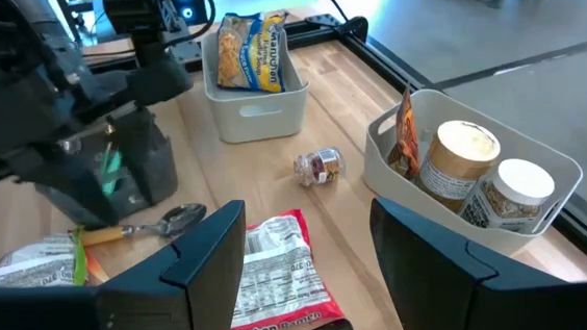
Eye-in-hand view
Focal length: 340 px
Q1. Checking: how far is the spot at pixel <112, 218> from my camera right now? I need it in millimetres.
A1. 283 millimetres from the camera.

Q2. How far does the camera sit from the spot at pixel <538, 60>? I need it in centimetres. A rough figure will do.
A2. The depth is 229 centimetres.

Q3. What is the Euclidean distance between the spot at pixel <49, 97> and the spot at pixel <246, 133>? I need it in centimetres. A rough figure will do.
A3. My estimate is 29 centimetres.

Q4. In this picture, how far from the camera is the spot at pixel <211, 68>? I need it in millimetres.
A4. Estimated at 537 millimetres.

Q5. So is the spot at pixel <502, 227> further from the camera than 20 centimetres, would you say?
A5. Yes.

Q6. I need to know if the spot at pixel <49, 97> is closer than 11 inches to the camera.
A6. Yes.

